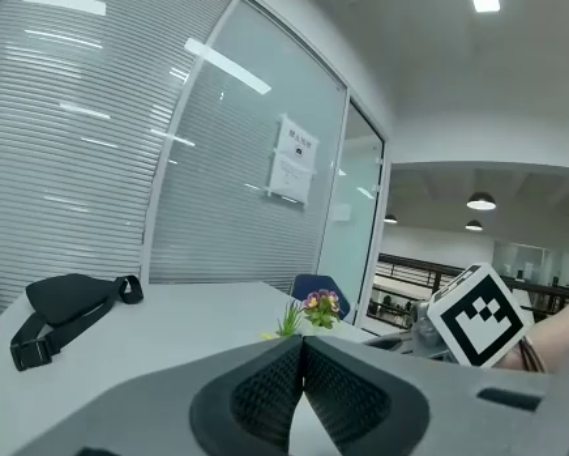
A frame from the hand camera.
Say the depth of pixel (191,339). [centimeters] That's 41.0 cm.
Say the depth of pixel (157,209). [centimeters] That's 71.9 cm.
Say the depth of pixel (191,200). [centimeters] That's 80.4 cm.
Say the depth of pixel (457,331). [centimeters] That's 9.8 cm.
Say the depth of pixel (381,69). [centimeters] That's 181.4 cm.
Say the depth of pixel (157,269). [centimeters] That's 72.9 cm.
